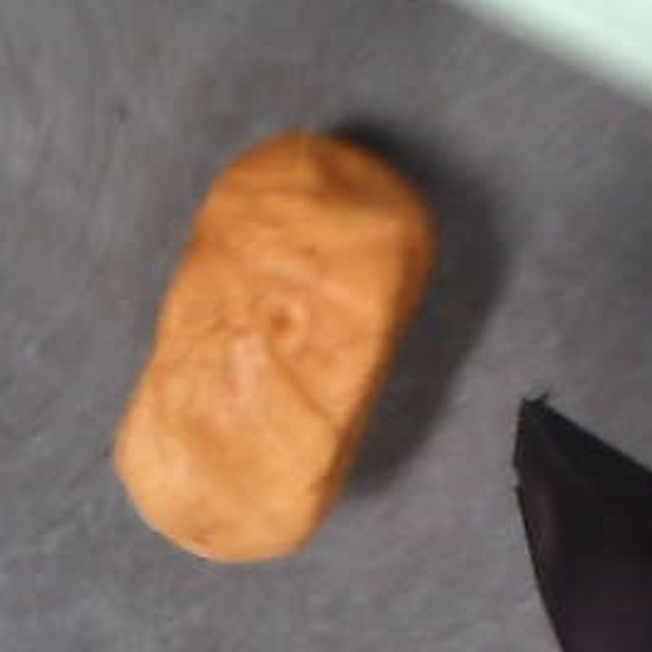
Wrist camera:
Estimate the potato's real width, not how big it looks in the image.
The span of the potato from edge to edge is 4.6 cm.
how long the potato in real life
The span of the potato along its longest direction is 8.9 cm.
